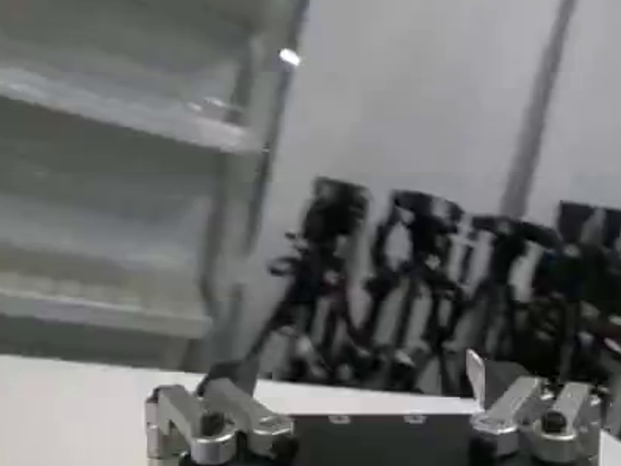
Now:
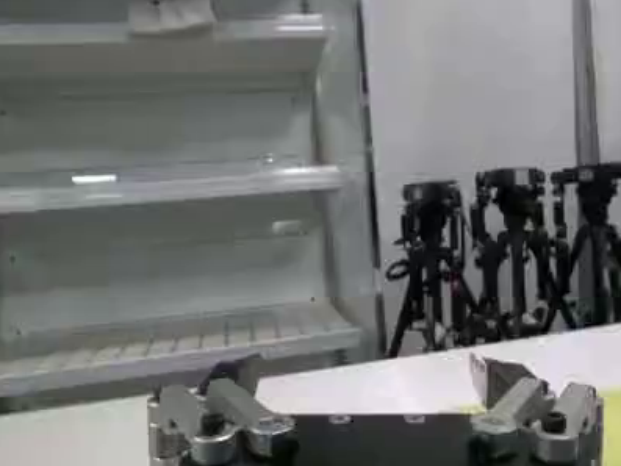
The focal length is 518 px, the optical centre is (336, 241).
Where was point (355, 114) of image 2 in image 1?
[274, 79]
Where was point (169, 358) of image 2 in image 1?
out of view
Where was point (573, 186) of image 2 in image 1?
[488, 235]
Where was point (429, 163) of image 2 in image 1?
[355, 165]
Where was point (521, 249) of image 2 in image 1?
[417, 283]
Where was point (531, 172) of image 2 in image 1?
[450, 207]
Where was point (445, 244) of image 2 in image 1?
[337, 254]
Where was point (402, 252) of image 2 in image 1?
[291, 249]
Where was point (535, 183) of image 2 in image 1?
[450, 220]
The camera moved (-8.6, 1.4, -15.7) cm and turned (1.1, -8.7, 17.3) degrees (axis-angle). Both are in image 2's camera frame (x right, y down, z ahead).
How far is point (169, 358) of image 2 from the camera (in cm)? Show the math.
In image 1: out of view, so can't triangulate
Depth by eye: about 109.3 cm
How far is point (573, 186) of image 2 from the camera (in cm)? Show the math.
In image 1: (488, 235)
Lens distortion: small
Without the rotation = (488, 235) rotated by (-1.1, 8.7, -17.3) degrees = (569, 185)
Parallax in x = 569 - 573 = -4 px, too small to triangulate
Depth by eye: about 165.2 cm
